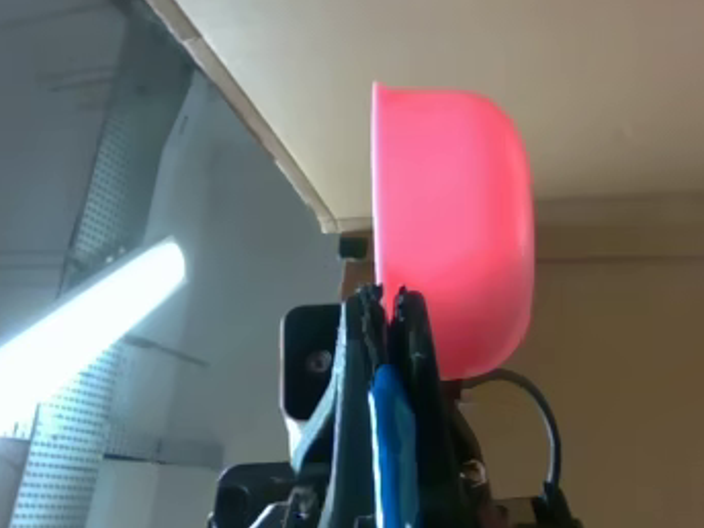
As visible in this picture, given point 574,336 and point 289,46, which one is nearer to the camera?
point 289,46

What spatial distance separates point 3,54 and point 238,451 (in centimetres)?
168.9

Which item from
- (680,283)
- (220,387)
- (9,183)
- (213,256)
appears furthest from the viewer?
(213,256)

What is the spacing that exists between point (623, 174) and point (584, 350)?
27.8 cm

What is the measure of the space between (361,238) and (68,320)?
44.73 inches

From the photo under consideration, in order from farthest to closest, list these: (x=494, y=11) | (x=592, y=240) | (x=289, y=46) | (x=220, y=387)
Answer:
(x=220, y=387) > (x=592, y=240) > (x=289, y=46) > (x=494, y=11)

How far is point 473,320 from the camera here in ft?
0.43

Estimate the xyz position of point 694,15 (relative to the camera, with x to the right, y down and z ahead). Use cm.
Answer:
(37.5, -27.2, 71.3)

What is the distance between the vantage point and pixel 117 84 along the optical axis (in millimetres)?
2381

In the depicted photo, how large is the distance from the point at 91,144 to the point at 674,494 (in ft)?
6.87

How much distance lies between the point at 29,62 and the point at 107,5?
346 mm

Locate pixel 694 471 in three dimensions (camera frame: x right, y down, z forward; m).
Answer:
(0.473, 0.286, 0.877)

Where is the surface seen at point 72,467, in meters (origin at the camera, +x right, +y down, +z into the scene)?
(-0.933, 0.685, 2.239)

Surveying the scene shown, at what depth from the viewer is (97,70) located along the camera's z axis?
94.68 inches

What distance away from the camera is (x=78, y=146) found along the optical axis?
2.33m

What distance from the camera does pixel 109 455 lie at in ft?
7.87

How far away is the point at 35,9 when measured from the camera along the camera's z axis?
2.55m

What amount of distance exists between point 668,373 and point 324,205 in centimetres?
64.8

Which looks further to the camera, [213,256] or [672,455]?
[213,256]

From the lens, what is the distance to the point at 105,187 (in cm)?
234.5

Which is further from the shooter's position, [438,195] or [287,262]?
[287,262]

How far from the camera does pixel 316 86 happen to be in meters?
0.92

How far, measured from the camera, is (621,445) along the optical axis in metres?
0.93
